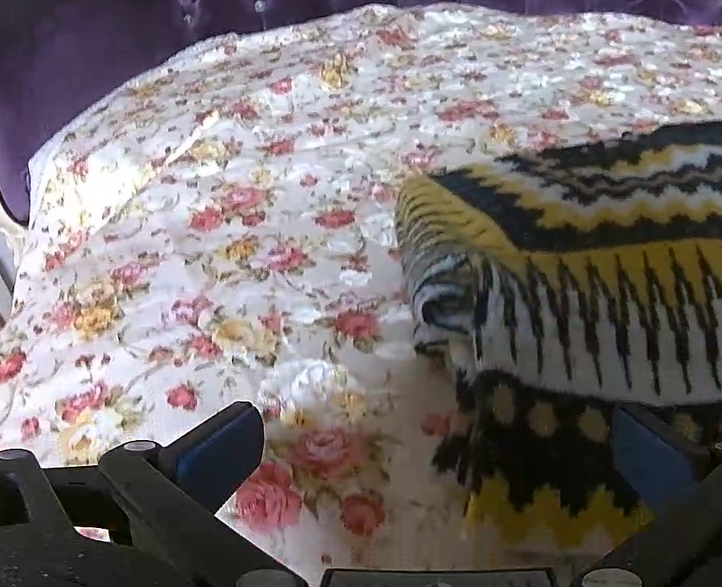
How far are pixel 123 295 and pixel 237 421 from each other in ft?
0.636

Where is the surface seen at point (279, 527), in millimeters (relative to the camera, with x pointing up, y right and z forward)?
(-76, -28, 179)

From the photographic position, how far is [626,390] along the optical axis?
172mm

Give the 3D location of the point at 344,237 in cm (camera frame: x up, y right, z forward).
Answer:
(3.1, -0.9, 32.8)

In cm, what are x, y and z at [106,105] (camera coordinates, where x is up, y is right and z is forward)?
(20.3, -28.7, 58.3)

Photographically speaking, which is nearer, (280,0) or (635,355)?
(635,355)

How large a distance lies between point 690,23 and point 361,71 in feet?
1.535

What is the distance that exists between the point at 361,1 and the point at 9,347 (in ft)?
2.278

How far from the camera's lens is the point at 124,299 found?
286 mm

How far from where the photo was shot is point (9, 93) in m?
0.543

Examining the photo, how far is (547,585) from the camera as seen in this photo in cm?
6.0

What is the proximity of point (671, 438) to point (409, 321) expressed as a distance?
168 mm

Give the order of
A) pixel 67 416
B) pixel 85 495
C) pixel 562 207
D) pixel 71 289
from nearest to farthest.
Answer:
pixel 85 495 → pixel 67 416 → pixel 562 207 → pixel 71 289

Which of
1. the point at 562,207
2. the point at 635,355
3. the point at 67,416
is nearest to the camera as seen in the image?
the point at 635,355

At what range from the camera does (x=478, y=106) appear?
45.6cm

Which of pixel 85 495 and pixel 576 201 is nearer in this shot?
pixel 85 495

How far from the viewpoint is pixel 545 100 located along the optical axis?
1.483 feet

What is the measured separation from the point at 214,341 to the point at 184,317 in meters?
0.027

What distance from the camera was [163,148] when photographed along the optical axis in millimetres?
487

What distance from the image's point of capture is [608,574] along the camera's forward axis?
0.195 ft

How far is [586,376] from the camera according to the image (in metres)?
0.174

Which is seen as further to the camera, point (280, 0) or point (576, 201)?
point (280, 0)

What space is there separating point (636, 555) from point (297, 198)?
0.330m
